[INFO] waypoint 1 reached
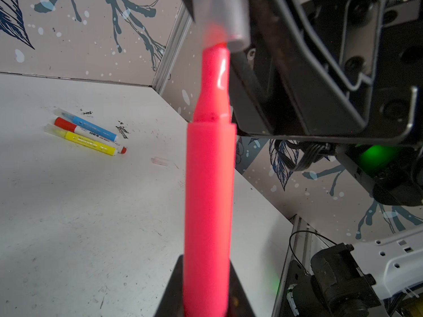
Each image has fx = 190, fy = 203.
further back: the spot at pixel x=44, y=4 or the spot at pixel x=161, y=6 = spot at pixel x=161, y=6
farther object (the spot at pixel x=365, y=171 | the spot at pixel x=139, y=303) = spot at pixel x=139, y=303
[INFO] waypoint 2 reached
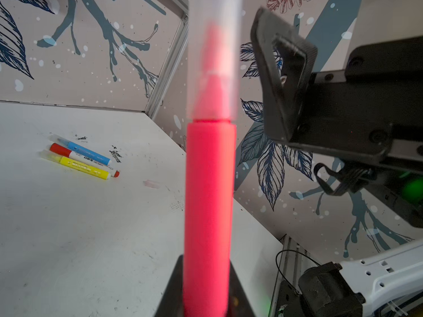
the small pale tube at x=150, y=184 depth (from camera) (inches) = 19
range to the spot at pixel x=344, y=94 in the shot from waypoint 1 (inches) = 3
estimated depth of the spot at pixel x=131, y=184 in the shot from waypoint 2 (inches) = 18
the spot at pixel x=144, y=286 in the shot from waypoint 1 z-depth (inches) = 11
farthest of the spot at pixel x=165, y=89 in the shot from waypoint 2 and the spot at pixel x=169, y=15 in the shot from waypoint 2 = spot at pixel x=165, y=89 in the shot from waypoint 2
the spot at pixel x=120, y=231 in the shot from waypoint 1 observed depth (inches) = 12
